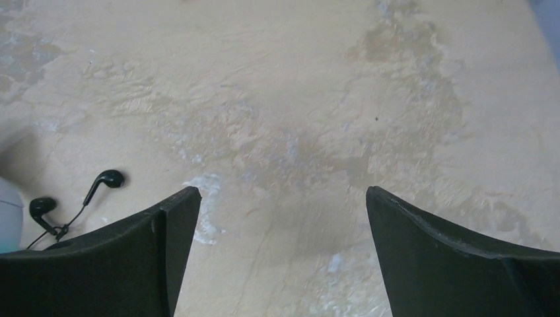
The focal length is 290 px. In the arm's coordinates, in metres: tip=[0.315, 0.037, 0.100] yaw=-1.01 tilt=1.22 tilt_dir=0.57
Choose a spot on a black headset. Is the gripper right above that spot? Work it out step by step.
Black headset: at (111, 177)
Spot straight below the gripper: (285, 216)
Error right in the image ≈ -0.145 m
Error up in the image ≈ 0.030 m
Image right, in the arm's axes = (cos(yaw), sin(yaw)) = (cos(-1.01), sin(-1.01)) = (0.532, -0.847)
Image up, in the arm's axes = (-sin(yaw), cos(yaw)) = (0.847, 0.532)
Move = error right * image right + error up * image up = -0.145 * (0.532, -0.847) + 0.030 * (0.847, 0.532) = (-0.052, 0.139) m
Goal = tip + move = (0.315, 0.037) + (-0.052, 0.139) = (0.263, 0.176) m
Distance to move = sqrt((-0.052)^2 + 0.139^2) = 0.148 m
Lined up (within 0.02 m)? 0.148 >= 0.02, so no
